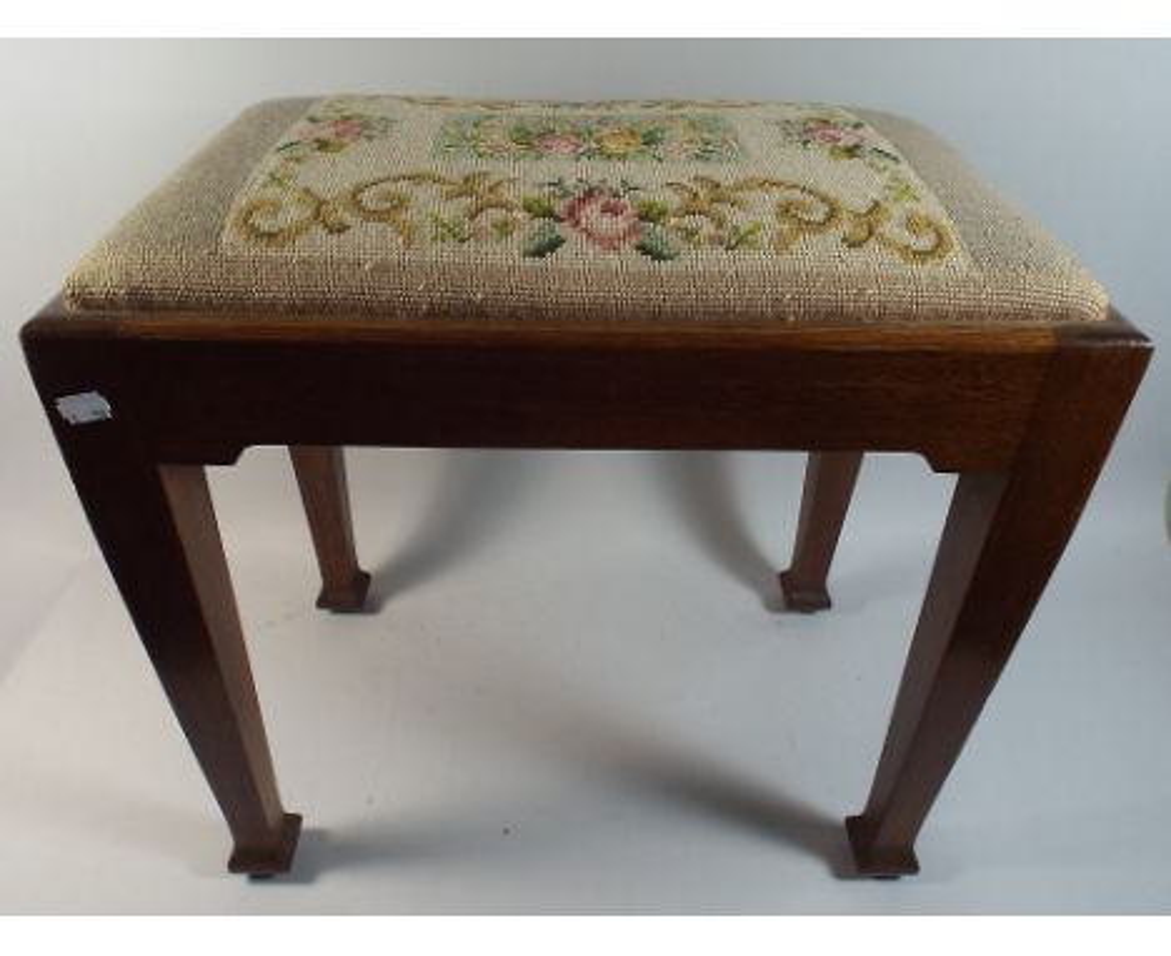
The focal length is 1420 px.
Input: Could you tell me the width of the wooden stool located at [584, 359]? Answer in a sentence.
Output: In reality, the wooden stool located at [584, 359] is 50.3 cm wide.
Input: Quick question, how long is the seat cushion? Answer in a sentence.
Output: Judging from the image, the seat cushion is about 46.7 cm long.
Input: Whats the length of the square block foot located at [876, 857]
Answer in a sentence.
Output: The object referred to as the square block foot located at [876, 857] is roughly 5.0 cm long.
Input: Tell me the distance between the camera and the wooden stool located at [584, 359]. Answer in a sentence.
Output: The camera's distance to the wooden stool located at [584, 359] comes out to 63.4 cm.
